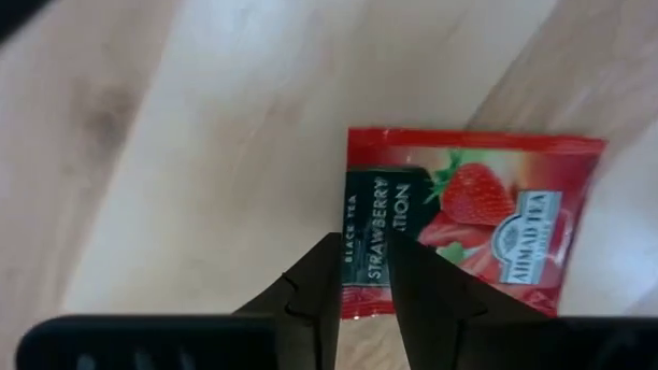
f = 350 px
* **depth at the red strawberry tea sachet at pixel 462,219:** 0.109 m
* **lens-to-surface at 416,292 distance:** 0.077 m
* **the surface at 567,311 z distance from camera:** 0.125 m
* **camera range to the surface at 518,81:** 0.100 m
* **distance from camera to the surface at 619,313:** 0.123 m
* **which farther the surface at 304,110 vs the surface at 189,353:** the surface at 304,110
